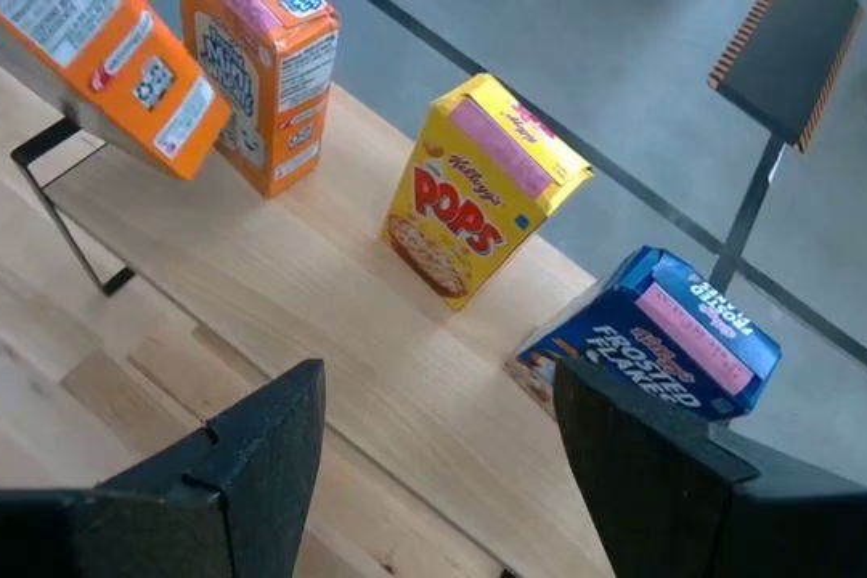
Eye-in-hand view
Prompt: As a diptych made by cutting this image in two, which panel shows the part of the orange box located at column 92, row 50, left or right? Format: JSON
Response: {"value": "left"}

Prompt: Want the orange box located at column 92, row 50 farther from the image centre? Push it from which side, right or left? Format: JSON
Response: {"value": "right"}

